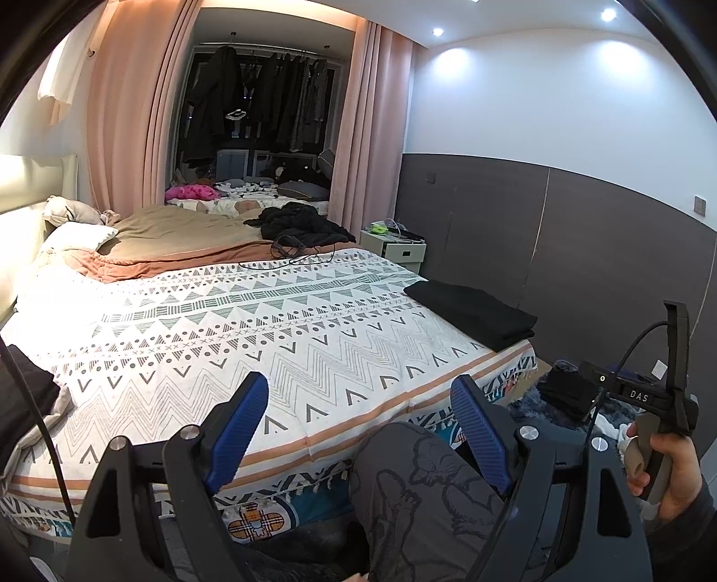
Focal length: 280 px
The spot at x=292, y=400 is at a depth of 17 inches.
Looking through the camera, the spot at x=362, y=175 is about 73 inches away.
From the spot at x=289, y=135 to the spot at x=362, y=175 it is 28 inches.
